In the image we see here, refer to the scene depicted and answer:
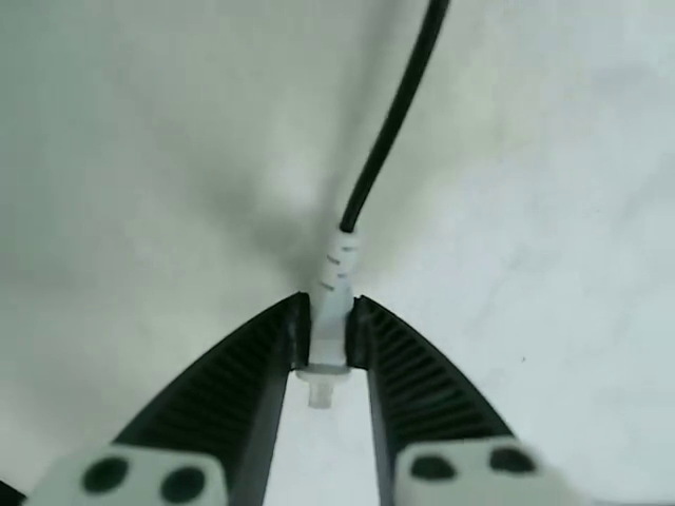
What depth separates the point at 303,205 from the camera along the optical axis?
11.6cm

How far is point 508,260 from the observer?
12.0cm

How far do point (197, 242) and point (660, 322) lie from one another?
0.410 feet

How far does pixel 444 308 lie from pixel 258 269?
0.052 m

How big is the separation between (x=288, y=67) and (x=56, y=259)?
86mm

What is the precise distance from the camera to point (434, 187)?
4.34 inches

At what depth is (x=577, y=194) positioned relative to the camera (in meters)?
0.109

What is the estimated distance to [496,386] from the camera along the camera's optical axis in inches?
5.80

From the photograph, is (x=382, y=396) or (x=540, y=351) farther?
(x=540, y=351)

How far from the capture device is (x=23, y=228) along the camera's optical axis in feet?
0.412

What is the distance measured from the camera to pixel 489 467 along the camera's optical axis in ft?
0.246

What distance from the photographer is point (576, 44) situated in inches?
3.58

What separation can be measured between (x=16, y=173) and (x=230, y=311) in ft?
0.207

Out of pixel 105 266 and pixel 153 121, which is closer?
pixel 153 121

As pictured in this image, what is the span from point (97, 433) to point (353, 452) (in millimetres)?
96

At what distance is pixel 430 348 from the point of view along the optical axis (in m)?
0.106

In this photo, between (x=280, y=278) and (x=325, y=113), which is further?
(x=280, y=278)

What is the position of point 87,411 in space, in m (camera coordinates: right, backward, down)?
(-0.093, -0.170, 0.056)

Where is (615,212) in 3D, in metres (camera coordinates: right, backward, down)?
(0.062, -0.111, -0.010)

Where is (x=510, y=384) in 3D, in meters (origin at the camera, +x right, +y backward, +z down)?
(0.050, -0.146, 0.040)
